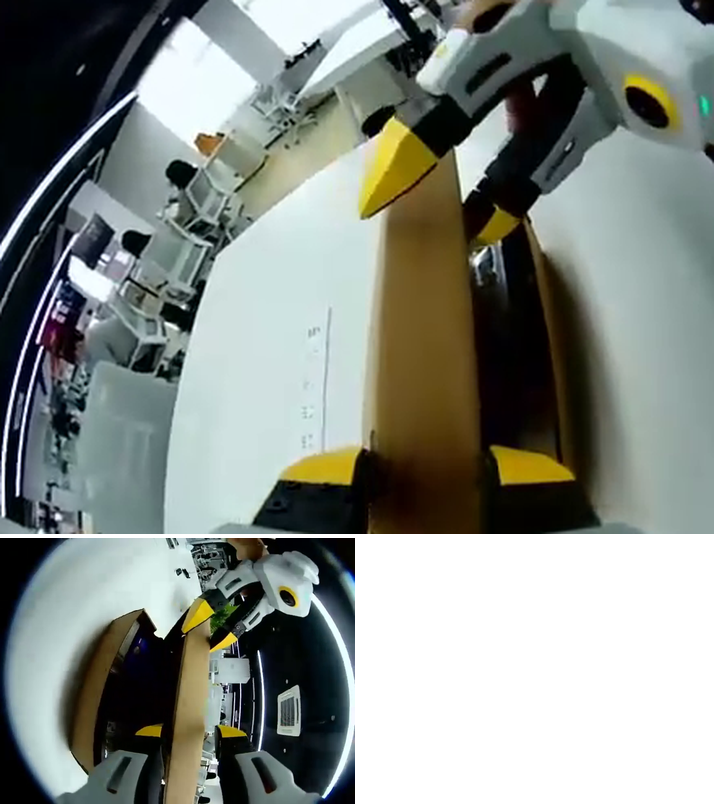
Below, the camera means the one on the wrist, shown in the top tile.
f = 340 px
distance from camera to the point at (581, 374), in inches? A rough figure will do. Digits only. 9
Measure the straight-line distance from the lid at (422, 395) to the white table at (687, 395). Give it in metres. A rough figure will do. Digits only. 0.24
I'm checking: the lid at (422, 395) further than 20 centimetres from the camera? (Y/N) N
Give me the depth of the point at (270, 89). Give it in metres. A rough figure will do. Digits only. 3.98
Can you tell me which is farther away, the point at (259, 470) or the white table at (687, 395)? point at (259, 470)
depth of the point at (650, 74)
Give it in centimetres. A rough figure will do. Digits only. 7
